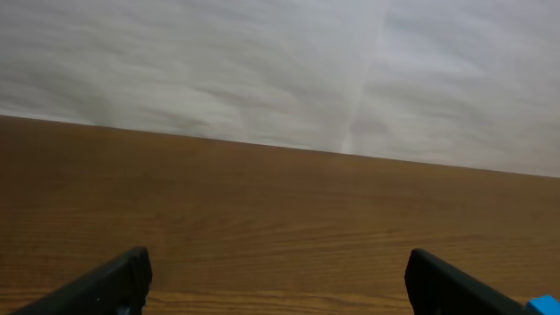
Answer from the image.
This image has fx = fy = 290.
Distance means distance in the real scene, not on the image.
1. Please give distance of point (439, 85) from point (41, 155).
Just about 0.795 m.
2. Estimate the distance from the camera to point (497, 124).
Its depth is about 0.714 m.
3. How much more distant from the viewpoint is point (21, 108) than point (308, 257)?
Around 0.189 m, I think.
4. Can you see whether point (41, 155) or point (439, 85) is farther from the camera?
That would be point (439, 85).
5. From where this photo was taken, how far away is point (271, 104)?
0.632 m from the camera.
6. Need depth of point (370, 115) from the camera.
0.668 m, roughly.
7. What's the as-the-crow-flies distance from point (497, 124) to point (308, 257)?
The distance is about 0.629 m.
